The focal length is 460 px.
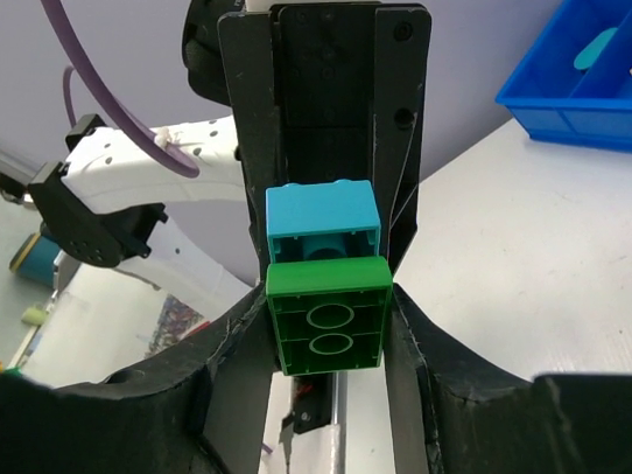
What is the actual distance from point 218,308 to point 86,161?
24.7 cm

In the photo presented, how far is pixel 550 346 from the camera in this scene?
0.431 metres

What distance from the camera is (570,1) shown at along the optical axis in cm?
55.8

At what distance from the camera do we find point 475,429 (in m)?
0.046

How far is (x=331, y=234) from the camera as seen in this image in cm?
13.1

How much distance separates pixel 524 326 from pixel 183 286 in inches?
14.91

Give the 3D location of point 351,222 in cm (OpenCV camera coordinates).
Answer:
(1.0, -0.4, 12.6)

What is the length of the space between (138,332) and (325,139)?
92.98 inches

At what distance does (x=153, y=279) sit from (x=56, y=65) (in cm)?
38.1

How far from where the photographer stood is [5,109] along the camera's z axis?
2.390 feet

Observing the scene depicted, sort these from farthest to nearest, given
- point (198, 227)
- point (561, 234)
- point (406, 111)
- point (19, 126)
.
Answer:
point (198, 227)
point (19, 126)
point (561, 234)
point (406, 111)

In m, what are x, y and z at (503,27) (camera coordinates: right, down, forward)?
(0.260, -0.291, 0.613)

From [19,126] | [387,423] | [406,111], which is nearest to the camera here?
[406,111]

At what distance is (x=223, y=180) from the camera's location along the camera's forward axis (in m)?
0.359

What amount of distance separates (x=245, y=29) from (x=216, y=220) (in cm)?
74.2

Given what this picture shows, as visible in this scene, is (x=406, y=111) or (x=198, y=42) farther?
(x=198, y=42)

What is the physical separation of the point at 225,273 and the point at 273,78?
1.403 feet

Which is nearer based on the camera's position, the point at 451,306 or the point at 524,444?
the point at 524,444

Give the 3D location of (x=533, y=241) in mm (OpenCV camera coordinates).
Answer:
(252, 5, 514)

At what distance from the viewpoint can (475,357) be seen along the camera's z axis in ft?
0.277

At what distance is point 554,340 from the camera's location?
0.433 m

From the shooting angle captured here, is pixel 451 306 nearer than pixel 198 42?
No

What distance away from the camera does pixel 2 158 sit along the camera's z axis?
787 mm
